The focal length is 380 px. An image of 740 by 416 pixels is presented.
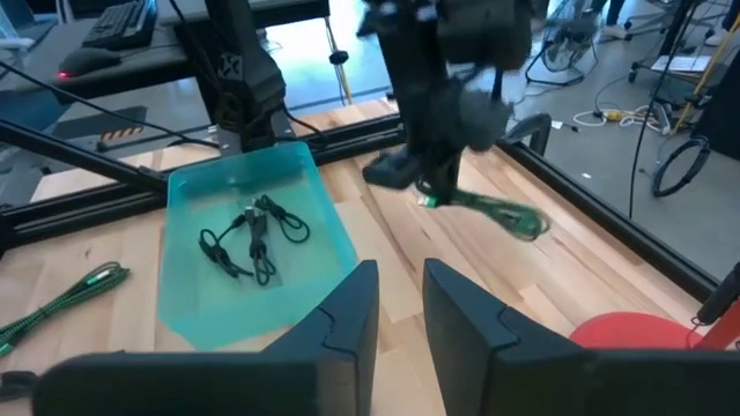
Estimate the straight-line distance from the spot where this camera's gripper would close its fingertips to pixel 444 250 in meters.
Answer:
0.353

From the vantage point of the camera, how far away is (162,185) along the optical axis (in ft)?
1.719

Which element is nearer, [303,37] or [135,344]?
[135,344]

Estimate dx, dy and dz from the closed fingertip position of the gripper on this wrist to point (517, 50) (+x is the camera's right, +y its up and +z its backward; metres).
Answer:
(0.106, 0.142, -0.178)

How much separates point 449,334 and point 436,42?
0.292m

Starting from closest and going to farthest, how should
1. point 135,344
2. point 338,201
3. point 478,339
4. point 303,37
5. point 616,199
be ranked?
point 478,339, point 135,344, point 338,201, point 616,199, point 303,37

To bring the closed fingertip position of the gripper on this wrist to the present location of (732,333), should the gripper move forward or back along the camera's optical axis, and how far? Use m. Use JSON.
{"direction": "forward", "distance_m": 0.088}

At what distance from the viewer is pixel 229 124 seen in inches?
20.40

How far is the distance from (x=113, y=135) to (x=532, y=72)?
2968 millimetres

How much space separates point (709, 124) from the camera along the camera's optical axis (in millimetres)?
1903

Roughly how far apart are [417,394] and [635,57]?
3.623 metres

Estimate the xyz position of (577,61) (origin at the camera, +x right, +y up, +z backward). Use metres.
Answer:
(1.628, 1.148, -2.870)

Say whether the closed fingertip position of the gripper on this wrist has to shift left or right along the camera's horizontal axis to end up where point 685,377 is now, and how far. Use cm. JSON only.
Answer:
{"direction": "right", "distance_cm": 2.0}

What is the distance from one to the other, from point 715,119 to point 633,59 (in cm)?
130.8

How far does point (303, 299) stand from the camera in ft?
1.191

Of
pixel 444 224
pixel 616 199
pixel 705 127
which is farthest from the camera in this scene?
pixel 705 127

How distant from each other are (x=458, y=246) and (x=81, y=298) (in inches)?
17.25

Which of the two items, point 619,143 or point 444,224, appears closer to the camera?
point 444,224

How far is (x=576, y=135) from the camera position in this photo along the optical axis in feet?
7.147

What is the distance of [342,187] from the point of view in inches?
21.90

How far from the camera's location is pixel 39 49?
100.2 cm

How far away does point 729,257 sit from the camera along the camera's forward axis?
56.67 inches

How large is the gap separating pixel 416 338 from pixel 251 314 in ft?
0.524

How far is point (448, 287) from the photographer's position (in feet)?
0.282

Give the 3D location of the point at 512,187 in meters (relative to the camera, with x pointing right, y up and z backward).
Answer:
(0.208, 0.032, -0.532)

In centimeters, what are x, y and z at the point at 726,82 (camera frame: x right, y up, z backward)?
(172.6, 61.4, -178.6)

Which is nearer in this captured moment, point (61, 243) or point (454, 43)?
point (454, 43)
